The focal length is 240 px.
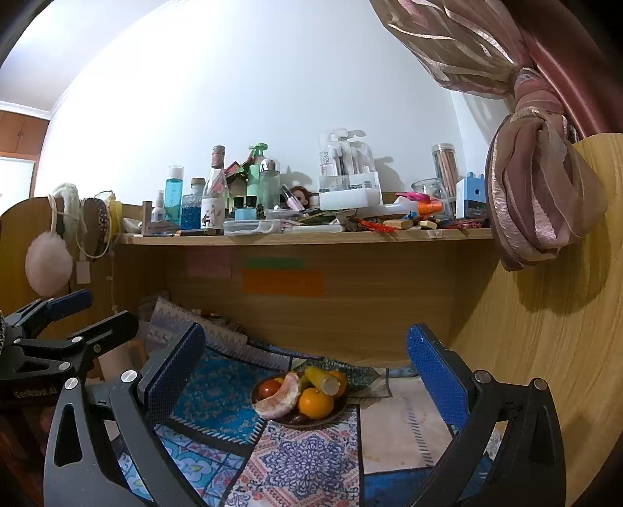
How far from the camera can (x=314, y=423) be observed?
0.35 metres

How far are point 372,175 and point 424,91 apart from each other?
1.090 feet

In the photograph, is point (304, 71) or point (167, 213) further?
point (304, 71)

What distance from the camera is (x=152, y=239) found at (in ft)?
1.29

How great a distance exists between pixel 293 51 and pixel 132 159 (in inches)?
26.92

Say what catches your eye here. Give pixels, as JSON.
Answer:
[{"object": "knotted mauve curtain", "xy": [541, 195]}, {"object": "white earmuff", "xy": [49, 263]}]

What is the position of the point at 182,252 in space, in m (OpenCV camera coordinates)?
(-0.349, -0.018, 0.628)

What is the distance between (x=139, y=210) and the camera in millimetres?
518

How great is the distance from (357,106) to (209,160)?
0.43 m

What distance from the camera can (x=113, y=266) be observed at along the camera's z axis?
43.3 cm

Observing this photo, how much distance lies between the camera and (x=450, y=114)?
463mm

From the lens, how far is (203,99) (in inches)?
23.66

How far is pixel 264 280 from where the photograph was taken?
584 millimetres

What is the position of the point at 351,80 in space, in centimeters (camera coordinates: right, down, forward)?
(12.7, -48.0, 51.1)

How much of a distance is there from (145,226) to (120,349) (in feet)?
0.91

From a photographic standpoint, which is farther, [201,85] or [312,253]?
[201,85]

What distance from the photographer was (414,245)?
50.3 centimetres
